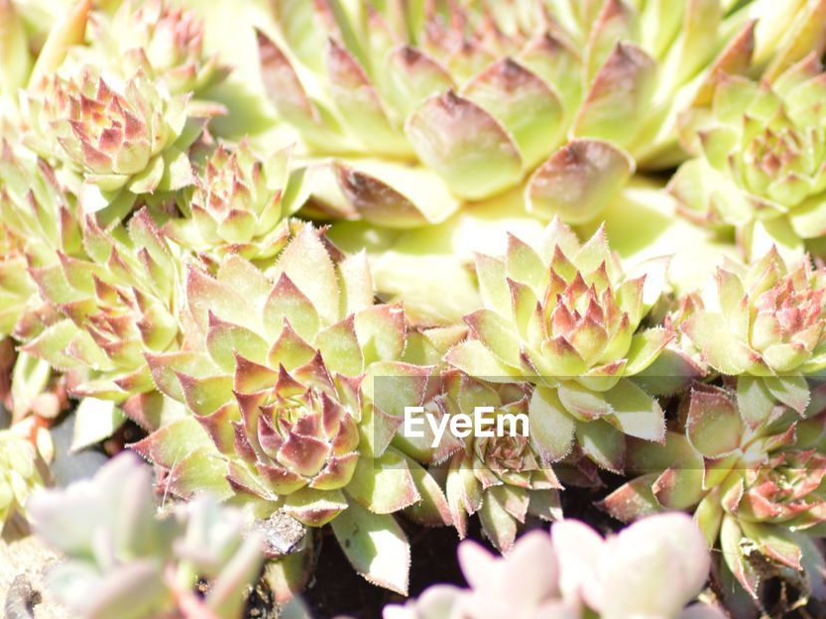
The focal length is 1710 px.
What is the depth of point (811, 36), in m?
0.287
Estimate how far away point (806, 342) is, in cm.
25.2
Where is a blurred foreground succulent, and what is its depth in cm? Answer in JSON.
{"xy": [150, 566], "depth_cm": 18.6}
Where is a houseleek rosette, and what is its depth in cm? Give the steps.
Location: (295, 402)
Edges: (224, 264), (402, 589)
Size in the image = sqrt((402 - 224)^2 + (589 - 264)^2) = 371 px
Real size: about 5.4 cm
Depth = focal length * real size / size in the image = 1710 * 5.4 / 371 = 24.9 cm
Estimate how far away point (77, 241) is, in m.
0.274
